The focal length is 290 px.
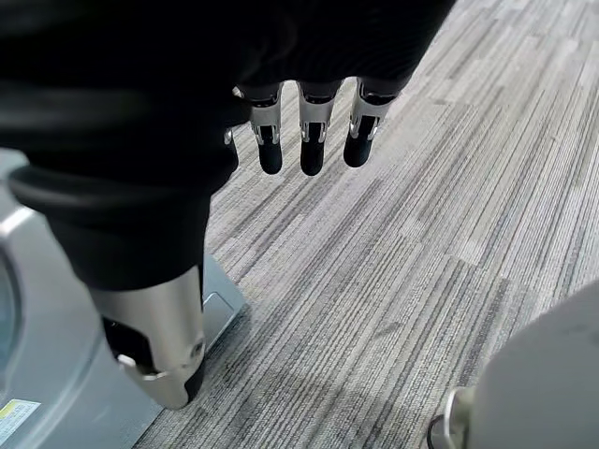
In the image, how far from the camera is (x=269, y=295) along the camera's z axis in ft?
1.881

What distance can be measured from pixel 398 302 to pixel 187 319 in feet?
1.760

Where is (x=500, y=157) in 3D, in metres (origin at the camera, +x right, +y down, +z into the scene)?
(0.509, -0.193, 0.703)

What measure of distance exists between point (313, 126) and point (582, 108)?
0.980 m

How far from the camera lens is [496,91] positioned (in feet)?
2.667

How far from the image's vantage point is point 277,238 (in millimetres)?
641

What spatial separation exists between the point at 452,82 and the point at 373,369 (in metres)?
0.833

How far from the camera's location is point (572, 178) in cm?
64.6

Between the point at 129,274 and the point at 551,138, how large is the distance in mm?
974

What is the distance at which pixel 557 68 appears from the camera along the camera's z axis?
2.700 ft

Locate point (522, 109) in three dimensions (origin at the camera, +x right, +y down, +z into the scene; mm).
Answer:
(619, -336, 770)

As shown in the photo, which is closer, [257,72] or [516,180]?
[257,72]

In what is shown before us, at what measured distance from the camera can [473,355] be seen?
0.478 meters

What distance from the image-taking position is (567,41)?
0.871 metres

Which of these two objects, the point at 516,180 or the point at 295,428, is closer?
the point at 295,428

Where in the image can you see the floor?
(421, 243)

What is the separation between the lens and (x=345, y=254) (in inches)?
23.78

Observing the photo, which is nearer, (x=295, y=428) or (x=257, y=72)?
(x=257, y=72)
